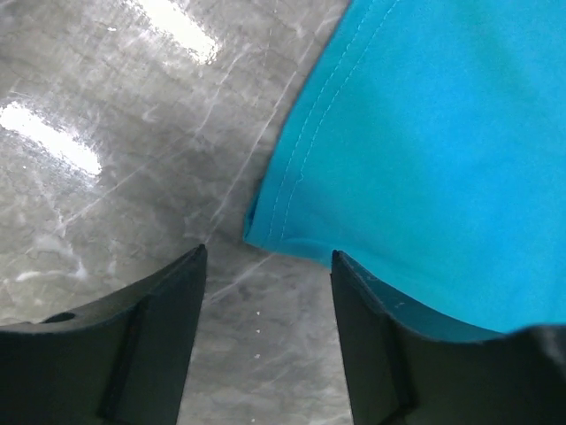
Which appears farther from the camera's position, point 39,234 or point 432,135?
point 432,135

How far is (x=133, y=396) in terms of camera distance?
0.08m

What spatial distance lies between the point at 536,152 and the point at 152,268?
20.5 centimetres

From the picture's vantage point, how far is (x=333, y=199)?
16.1cm

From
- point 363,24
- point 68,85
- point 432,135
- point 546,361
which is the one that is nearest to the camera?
point 546,361

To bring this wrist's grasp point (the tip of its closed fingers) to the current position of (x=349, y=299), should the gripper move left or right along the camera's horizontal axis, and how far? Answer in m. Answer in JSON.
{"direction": "right", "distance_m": 0.027}

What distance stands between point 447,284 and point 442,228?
3.7cm

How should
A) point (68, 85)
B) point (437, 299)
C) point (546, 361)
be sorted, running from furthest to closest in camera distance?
point (437, 299) > point (68, 85) > point (546, 361)

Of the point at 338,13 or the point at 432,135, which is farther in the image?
the point at 432,135

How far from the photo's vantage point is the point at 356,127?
154 mm

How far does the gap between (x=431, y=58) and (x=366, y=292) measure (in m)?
0.12

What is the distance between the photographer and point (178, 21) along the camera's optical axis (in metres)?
0.12

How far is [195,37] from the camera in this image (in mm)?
125

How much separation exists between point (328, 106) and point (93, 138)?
0.306 feet

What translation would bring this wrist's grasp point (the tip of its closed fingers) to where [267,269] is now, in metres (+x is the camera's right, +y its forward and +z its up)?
(-0.001, 0.016, -0.008)

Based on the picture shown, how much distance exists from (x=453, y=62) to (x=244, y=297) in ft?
0.48

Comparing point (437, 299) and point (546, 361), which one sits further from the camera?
point (437, 299)

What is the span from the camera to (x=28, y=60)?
11.3 cm

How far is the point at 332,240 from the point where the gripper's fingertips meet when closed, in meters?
0.04

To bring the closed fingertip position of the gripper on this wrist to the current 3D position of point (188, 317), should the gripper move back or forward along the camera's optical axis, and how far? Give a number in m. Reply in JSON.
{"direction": "back", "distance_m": 0.027}

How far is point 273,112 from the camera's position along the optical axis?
142 millimetres

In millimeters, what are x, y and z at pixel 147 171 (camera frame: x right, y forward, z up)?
(-53, 135, 17)

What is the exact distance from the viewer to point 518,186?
190mm

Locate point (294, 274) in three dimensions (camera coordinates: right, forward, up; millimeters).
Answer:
(6, 170, -29)

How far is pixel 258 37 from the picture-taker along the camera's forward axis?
0.13 m

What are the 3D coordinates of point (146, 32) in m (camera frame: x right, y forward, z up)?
(-0.047, 0.120, 0.064)

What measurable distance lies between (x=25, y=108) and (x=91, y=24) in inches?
1.44
